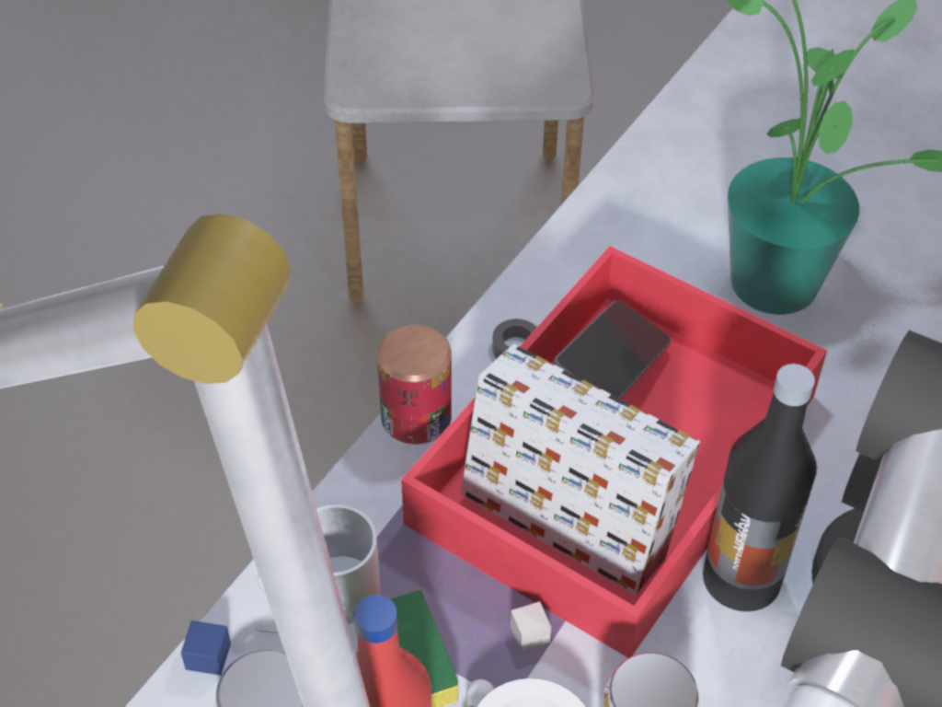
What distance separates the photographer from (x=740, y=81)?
1922mm

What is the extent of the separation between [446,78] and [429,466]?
115.4 centimetres

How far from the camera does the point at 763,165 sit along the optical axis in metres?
1.633

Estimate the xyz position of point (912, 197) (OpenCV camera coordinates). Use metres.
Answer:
(0.526, -0.186, 1.784)

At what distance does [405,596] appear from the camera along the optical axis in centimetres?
138.2

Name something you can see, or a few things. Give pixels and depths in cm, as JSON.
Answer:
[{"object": "can", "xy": [415, 384], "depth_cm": 146.2}, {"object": "box", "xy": [576, 467], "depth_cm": 136.8}]

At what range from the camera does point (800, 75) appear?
147.3 cm

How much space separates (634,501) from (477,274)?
4.874 ft

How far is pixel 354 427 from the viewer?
2564 mm

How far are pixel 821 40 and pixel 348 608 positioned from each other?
1.051 metres

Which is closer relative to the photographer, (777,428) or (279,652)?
(777,428)

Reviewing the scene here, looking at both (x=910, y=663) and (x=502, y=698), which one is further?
(x=502, y=698)

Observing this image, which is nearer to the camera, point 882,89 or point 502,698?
point 502,698

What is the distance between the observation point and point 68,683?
2.247 metres

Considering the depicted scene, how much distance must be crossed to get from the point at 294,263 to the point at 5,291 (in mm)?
534

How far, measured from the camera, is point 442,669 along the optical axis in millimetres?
1333

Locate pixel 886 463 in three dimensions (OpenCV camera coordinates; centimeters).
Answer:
(32.8, 8.7, 118.1)

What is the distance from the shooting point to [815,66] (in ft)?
4.907
